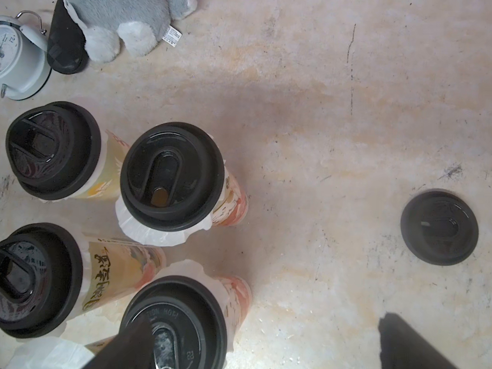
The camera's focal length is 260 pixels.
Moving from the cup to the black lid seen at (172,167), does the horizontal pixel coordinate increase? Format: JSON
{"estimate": "yes"}
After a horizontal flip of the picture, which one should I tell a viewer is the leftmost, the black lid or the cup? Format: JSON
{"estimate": "the black lid"}
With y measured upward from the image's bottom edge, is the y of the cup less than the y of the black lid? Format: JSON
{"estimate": "yes"}
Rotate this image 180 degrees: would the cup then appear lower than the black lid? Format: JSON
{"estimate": "no"}
